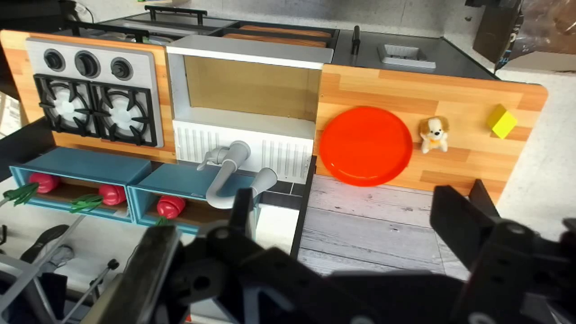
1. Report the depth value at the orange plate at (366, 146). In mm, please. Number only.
690
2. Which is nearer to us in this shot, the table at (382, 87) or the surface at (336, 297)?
surface at (336, 297)
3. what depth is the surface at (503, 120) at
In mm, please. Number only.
579
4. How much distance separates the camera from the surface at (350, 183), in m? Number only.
0.716
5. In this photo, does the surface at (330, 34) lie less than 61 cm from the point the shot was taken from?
no
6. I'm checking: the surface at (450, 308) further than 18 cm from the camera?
no
